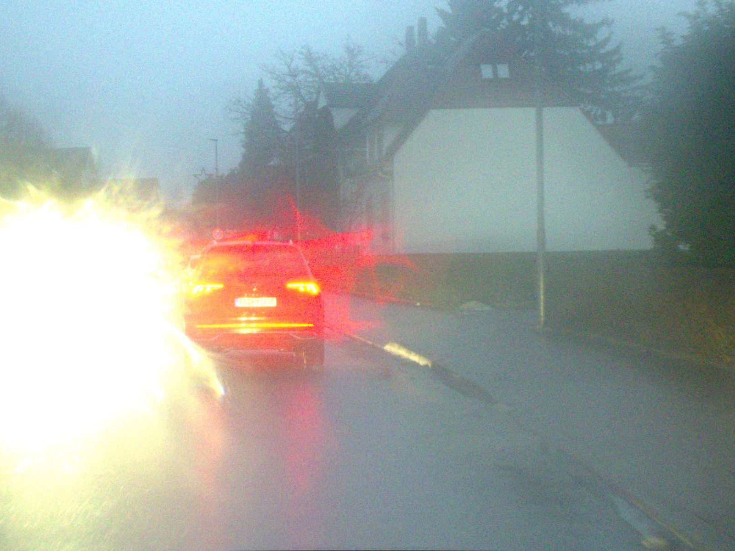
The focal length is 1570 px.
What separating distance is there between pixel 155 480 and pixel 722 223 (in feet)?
33.1

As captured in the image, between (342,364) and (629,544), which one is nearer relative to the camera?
(629,544)

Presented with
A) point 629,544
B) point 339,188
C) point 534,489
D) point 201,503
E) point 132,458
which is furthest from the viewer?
point 339,188

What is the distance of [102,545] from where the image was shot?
8.52 m

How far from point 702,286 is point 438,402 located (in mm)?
44465

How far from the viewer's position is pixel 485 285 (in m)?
34.3

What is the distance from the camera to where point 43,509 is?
9348 millimetres

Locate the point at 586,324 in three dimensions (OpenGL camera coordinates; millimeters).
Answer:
(3291, -738, -23680)

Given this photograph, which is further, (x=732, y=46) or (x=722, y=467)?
(x=732, y=46)

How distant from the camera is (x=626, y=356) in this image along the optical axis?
2156 cm

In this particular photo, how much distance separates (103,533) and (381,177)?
58.2m

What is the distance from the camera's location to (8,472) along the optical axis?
36.0 feet

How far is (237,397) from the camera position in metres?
19.1

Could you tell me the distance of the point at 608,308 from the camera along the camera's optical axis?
73.2ft

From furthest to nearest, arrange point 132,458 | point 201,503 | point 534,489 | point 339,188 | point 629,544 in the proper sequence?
point 339,188
point 132,458
point 534,489
point 201,503
point 629,544

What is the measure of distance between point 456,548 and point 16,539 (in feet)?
7.90

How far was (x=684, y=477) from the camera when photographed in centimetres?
1020

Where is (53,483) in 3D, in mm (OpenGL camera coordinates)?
(-2077, -1365, -10390)

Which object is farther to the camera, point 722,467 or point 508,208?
point 508,208

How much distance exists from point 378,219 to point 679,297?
4333 centimetres

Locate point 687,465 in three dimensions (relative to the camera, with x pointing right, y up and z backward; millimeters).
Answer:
(2189, -1293, -10775)

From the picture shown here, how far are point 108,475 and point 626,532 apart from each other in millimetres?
3976

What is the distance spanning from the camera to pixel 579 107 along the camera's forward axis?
62.1 metres
